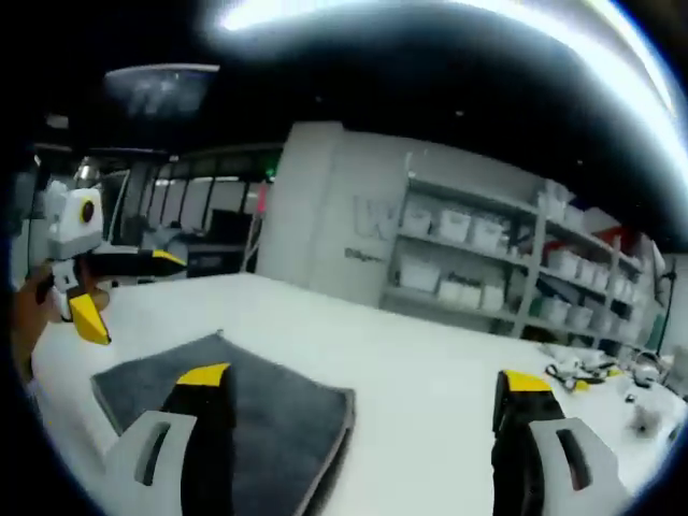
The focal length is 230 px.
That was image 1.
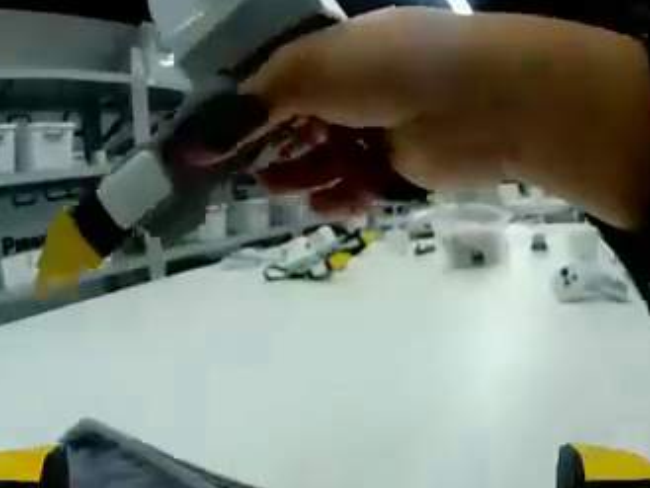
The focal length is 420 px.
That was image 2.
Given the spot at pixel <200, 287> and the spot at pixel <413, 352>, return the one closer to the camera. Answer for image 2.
the spot at pixel <413, 352>
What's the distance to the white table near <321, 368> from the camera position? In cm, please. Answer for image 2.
45 cm
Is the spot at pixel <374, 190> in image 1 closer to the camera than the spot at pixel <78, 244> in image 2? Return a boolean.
false
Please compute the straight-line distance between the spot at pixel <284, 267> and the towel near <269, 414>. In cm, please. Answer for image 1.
258 cm
